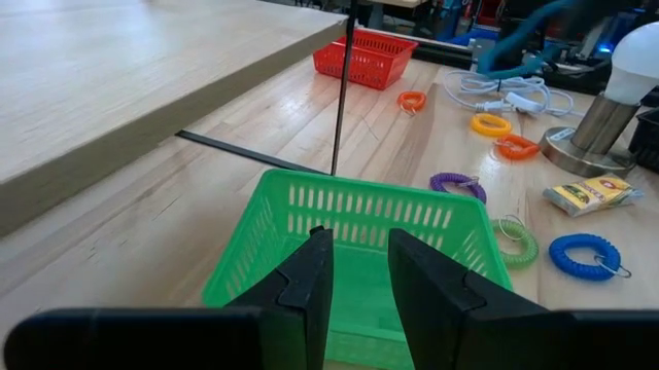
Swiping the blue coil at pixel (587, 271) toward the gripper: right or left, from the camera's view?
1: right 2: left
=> 2: left
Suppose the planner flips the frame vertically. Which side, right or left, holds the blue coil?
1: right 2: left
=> 1: right
